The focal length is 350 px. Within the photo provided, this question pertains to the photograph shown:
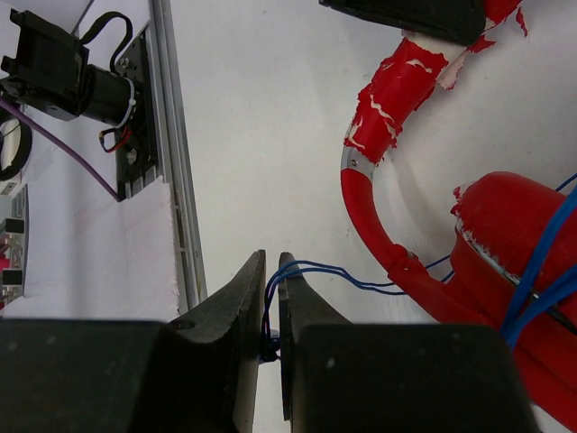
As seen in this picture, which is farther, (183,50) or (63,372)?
(183,50)

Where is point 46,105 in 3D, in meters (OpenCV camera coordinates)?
(-0.261, -0.126, 0.376)

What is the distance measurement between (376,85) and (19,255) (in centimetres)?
82.7

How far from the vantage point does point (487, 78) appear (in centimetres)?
19.6

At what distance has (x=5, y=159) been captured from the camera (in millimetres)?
783

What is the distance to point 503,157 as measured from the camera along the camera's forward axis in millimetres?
186

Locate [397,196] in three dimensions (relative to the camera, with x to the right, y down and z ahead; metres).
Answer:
(0.068, -0.016, 0.221)

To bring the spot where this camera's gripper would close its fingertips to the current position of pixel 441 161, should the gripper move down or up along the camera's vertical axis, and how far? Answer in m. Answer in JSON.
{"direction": "up", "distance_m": 0.052}

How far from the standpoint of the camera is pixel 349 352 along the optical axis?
0.103 feet

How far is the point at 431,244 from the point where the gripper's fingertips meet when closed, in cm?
10.5

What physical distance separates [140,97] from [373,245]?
1.280 feet

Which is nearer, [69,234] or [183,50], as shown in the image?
[183,50]

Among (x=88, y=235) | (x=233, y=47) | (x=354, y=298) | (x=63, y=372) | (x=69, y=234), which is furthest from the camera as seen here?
(x=69, y=234)

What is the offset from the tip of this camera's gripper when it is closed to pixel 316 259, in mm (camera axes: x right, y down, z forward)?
(27, 10, 105)

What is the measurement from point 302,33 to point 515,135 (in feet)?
0.62

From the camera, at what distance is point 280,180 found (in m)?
0.29

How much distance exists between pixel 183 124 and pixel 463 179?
308 millimetres

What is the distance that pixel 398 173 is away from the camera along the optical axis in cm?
22.3

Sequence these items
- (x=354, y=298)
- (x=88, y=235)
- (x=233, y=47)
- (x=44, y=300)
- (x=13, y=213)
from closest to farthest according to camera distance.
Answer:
(x=354, y=298)
(x=233, y=47)
(x=88, y=235)
(x=44, y=300)
(x=13, y=213)

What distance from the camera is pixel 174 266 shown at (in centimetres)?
36.4

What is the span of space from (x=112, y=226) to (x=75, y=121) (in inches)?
10.70

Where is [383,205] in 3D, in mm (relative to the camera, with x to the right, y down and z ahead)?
(61, -11, 227)

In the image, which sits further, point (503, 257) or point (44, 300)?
point (44, 300)

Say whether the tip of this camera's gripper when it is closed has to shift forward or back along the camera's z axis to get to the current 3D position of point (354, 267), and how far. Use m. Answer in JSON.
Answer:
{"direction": "forward", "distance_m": 0.085}

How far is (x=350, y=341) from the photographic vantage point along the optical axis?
0.106ft

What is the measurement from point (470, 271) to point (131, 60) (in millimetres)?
506

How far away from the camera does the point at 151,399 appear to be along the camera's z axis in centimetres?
3.4
